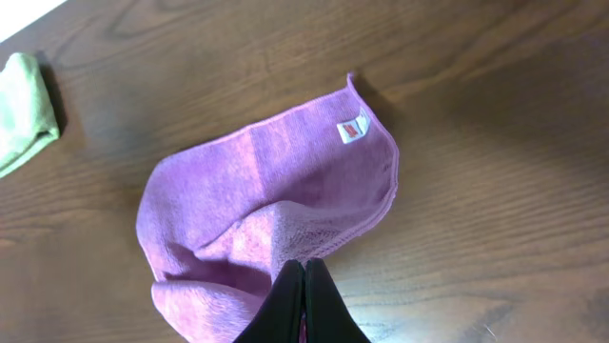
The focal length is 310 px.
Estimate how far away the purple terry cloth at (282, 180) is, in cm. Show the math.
Actual size ≈ 28.0 cm
Edge pixels: (152, 287), (370, 110)
Size in the image = √((370 - 152)² + (287 - 110)²) = 281 px
Distance from the camera = focal length · actual size / size in the image = 310 · 28.0 / 281 = 30.9 cm
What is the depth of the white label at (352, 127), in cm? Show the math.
Actual size ≈ 3.0 cm
Edge pixels: (341, 136), (368, 117)
Size in the image = √((368 - 341)² + (136 - 117)²) = 33 px
Distance from the camera = focal length · actual size / size in the image = 310 · 3.0 / 33 = 28.2 cm
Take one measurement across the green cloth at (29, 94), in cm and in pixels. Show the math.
Actual size ≈ 15.9 cm
Edge pixels: (29, 55), (29, 159)
Size in the image = 159 - 55 = 104 px
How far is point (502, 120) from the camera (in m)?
0.249
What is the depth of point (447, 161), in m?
0.258
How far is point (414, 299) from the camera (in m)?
0.251
